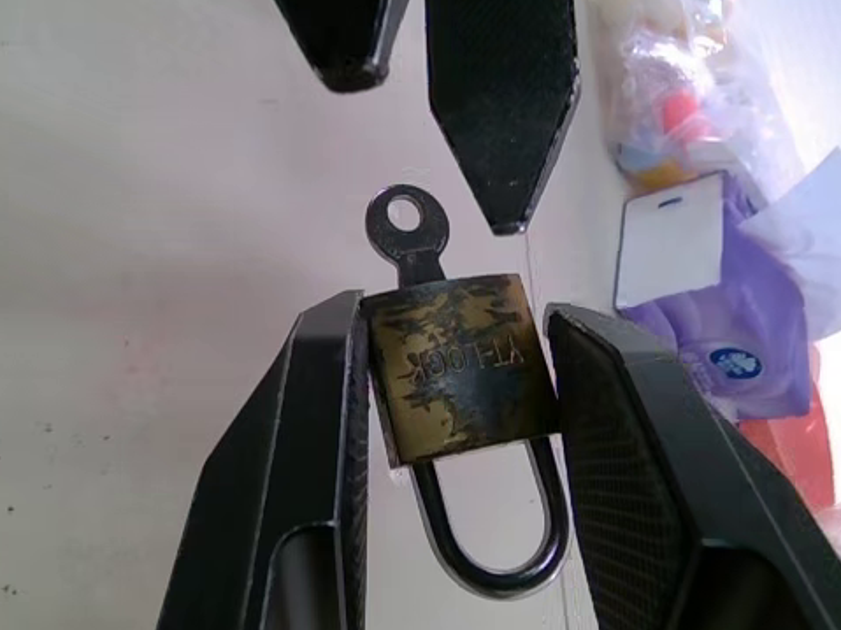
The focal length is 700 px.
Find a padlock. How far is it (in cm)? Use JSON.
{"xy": [457, 358], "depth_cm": 9.7}
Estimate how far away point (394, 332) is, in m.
0.099
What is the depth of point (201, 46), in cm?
20.7
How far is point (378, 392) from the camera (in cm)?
9.9
